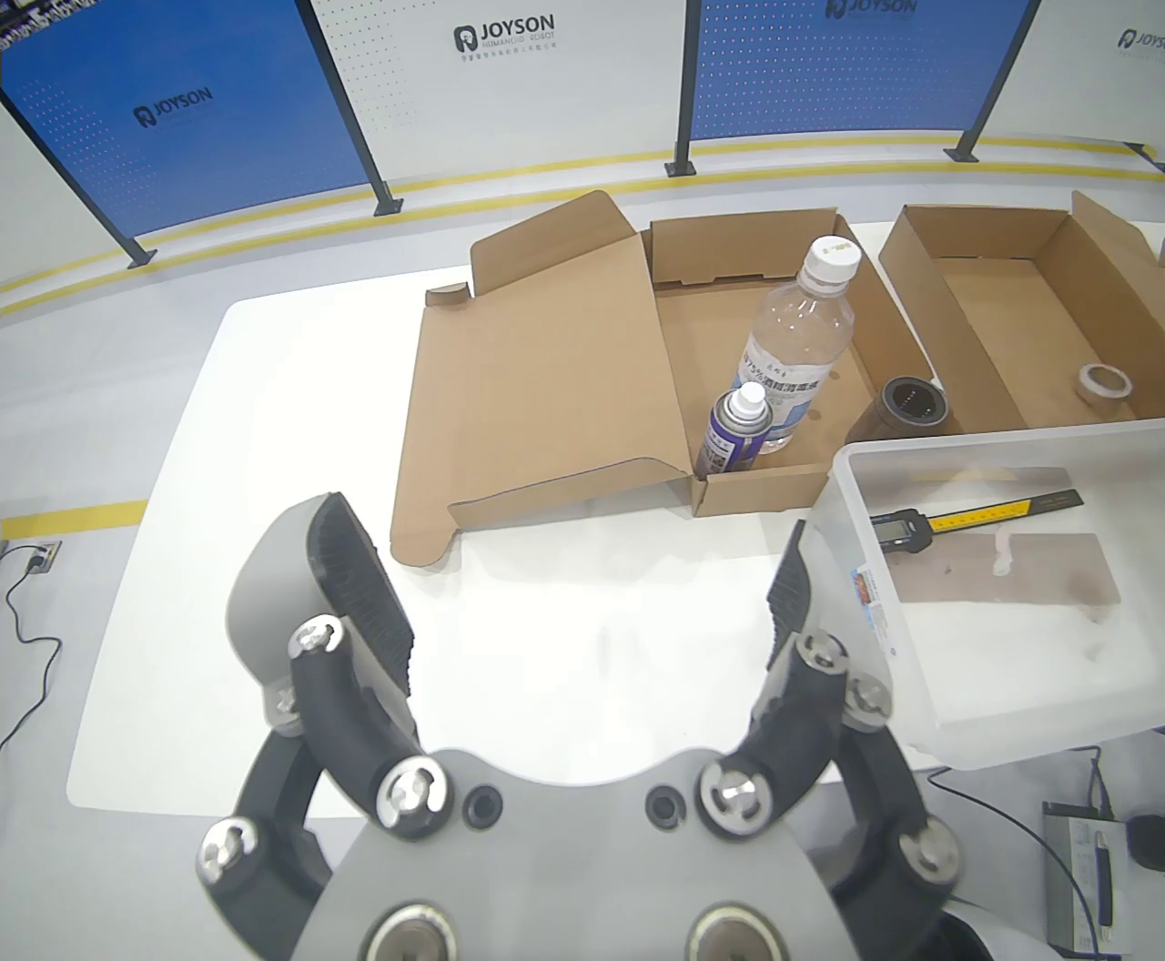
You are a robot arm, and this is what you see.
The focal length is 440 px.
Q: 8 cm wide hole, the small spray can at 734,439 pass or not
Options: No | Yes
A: Yes
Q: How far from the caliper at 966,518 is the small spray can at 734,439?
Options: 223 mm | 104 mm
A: 223 mm
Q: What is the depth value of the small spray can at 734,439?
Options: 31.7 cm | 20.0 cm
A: 31.7 cm
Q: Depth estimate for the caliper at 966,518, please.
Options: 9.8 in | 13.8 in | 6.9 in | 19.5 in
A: 13.8 in
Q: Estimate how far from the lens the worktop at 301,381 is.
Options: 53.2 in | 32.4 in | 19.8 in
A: 19.8 in
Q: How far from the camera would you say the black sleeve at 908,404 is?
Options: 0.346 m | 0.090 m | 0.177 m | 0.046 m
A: 0.346 m
